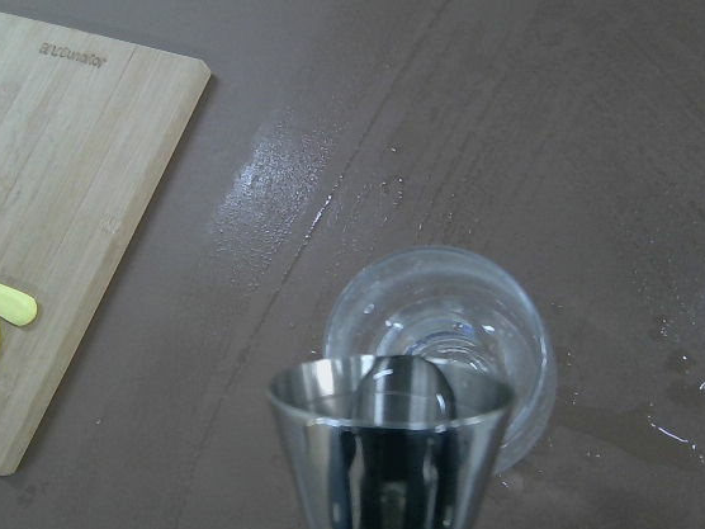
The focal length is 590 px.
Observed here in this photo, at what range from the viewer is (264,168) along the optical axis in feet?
1.392

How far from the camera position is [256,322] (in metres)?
0.390

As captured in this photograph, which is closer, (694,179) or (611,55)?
(694,179)

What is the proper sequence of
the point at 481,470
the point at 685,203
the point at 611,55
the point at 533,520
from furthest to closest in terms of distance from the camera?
the point at 611,55 > the point at 685,203 > the point at 533,520 > the point at 481,470

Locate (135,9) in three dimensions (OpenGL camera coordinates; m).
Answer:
(-0.184, 0.216, -0.498)

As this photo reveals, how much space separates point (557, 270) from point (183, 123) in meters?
0.288

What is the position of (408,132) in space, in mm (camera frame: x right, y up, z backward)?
(38, 90, -407)

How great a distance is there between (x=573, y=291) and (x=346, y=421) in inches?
9.69

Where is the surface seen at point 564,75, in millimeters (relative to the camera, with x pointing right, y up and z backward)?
(139, 124, -394)

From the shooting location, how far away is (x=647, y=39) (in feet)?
1.277

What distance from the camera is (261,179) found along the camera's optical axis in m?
0.422

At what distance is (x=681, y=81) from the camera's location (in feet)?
1.233

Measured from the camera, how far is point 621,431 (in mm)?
325

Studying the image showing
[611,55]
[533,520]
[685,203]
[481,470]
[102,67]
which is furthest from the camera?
[102,67]

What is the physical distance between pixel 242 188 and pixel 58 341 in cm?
16.6

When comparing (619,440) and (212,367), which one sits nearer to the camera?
(619,440)

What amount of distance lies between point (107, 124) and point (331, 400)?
0.351 m

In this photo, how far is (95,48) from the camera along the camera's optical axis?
0.472m

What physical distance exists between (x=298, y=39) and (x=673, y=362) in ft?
1.101

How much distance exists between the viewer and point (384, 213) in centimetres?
39.4

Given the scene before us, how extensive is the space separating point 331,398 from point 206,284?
9.53 inches

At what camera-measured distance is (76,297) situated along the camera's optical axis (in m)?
0.408
